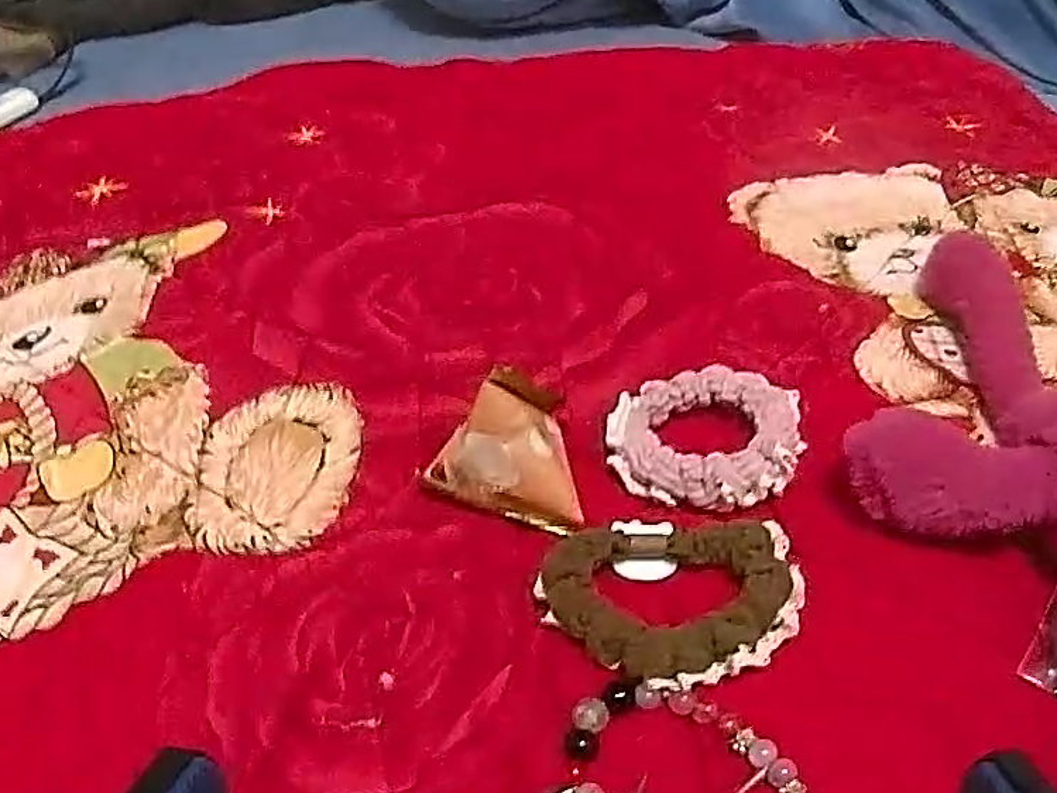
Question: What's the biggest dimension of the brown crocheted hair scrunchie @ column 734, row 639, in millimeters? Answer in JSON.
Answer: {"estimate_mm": 82}

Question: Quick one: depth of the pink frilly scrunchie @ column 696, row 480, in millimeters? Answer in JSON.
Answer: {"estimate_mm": 310}

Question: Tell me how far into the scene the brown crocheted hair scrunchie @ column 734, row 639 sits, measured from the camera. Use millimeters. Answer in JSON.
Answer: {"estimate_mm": 261}

